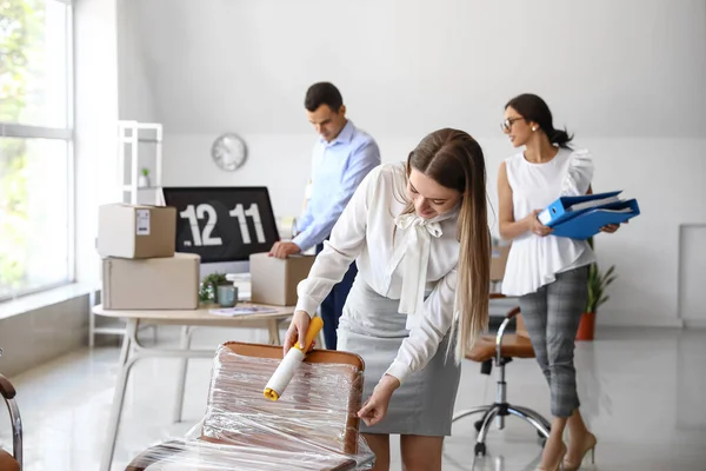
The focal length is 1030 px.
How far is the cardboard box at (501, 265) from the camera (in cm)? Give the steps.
Edges: (503, 245), (495, 281)
Real size ~ 25.6 cm
Apparent size = sqrt((503 - 495)**2 + (281 - 245)**2) = 37 px
Depth = focal length * real size / apparent size = 1030 * 25.6 / 37 = 712.6 cm
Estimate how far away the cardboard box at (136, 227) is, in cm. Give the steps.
Edges: (98, 231), (175, 231)
Real size ~ 28.8 cm
Apparent size = 175 - 98 = 77 px
Depth = focal length * real size / apparent size = 1030 * 28.8 / 77 = 385.2 cm
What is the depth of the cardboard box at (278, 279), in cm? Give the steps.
Edges: (249, 259), (314, 259)
Real size ~ 25.0 cm
Apparent size = 314 - 249 = 65 px
Depth = focal length * real size / apparent size = 1030 * 25.0 / 65 = 396.2 cm
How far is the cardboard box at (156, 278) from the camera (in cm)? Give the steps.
Edges: (102, 281), (199, 281)
Real size ~ 36.0 cm
Apparent size = 199 - 102 = 97 px
Depth = focal length * real size / apparent size = 1030 * 36.0 / 97 = 382.3 cm
